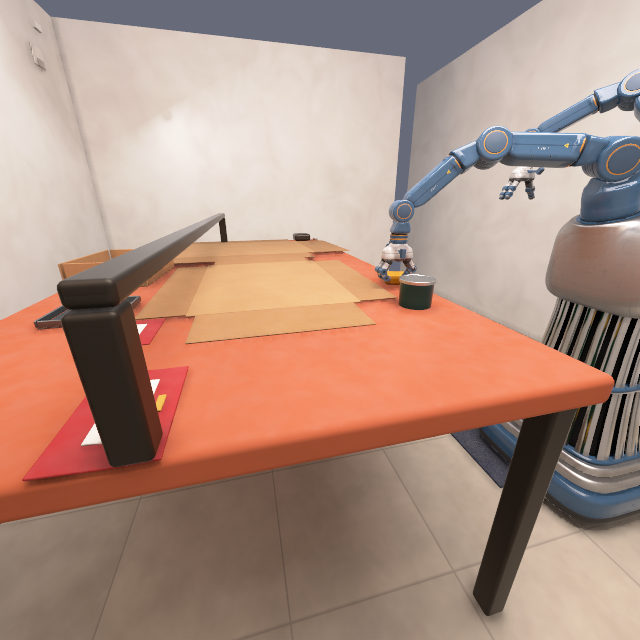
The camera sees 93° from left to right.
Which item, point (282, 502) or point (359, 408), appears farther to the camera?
point (282, 502)

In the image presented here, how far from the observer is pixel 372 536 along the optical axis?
1.012 m

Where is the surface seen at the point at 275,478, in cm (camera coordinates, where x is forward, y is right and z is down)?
(122.7, -18.2, 64.7)

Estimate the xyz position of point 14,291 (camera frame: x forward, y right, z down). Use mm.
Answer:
(1707, -1735, -162)

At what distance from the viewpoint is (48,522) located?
1062mm

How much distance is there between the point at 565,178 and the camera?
211.7cm

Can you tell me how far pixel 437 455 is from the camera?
1.335 metres

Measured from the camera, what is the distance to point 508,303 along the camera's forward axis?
8.790 feet

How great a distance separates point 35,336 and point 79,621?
781mm

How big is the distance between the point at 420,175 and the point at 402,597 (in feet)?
13.334

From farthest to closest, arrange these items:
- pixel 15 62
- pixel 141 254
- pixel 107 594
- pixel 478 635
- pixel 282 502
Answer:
1. pixel 15 62
2. pixel 282 502
3. pixel 107 594
4. pixel 478 635
5. pixel 141 254

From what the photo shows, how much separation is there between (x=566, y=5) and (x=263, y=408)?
3.233m

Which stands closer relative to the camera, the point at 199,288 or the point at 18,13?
the point at 199,288

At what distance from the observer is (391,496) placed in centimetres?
114.9

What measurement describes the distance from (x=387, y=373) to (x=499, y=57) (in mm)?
3363

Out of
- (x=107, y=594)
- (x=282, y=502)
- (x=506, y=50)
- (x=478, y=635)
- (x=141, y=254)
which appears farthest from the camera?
(x=506, y=50)

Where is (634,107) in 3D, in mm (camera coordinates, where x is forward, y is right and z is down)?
(1045, 1094, -739)

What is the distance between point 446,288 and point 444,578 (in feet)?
9.987

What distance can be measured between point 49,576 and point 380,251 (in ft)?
11.585

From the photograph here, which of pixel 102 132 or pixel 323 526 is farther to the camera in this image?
pixel 102 132

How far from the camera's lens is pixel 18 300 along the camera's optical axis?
1.731 m

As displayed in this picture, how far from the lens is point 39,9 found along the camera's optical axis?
86.17 inches

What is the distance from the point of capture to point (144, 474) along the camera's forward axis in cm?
36.3
